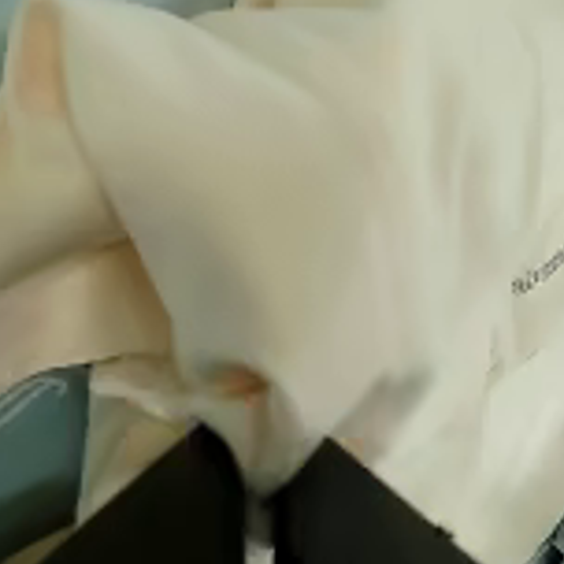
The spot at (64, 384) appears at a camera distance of 209 mm.
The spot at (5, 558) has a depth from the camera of 219 mm.
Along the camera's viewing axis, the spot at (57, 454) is 218 mm out.
